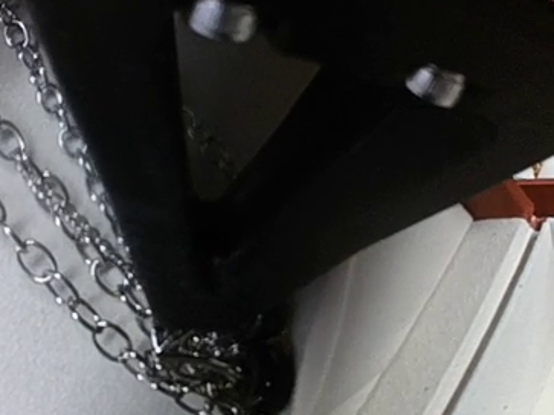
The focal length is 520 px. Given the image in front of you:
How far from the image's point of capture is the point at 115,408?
0.288 feet

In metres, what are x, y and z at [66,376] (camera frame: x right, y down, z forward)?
(-0.037, 0.030, 0.084)

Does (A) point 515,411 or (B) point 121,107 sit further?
(A) point 515,411

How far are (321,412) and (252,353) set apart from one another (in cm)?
1.8

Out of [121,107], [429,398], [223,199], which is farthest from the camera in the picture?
[429,398]

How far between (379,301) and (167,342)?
0.150ft

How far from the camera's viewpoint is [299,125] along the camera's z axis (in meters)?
0.071

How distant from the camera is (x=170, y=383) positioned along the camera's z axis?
0.093 m

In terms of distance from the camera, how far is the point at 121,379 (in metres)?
0.089

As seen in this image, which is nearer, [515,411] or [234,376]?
[234,376]

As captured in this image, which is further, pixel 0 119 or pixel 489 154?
pixel 0 119

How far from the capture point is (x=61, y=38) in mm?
43

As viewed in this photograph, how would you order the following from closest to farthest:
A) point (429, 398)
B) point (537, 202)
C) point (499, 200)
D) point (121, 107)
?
point (121, 107), point (429, 398), point (499, 200), point (537, 202)

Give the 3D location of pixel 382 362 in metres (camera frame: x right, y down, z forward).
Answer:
(0.023, 0.034, 0.109)

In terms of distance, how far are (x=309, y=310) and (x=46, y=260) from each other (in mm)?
51

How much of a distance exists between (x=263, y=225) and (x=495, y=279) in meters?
0.070

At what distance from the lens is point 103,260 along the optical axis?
0.090m

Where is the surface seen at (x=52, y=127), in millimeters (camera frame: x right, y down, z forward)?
(-40, -14, 86)

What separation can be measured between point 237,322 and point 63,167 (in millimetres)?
41

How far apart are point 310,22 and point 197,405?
7.7 centimetres

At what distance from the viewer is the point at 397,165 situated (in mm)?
64

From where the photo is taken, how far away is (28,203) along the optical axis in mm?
83

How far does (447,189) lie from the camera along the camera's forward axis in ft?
0.216
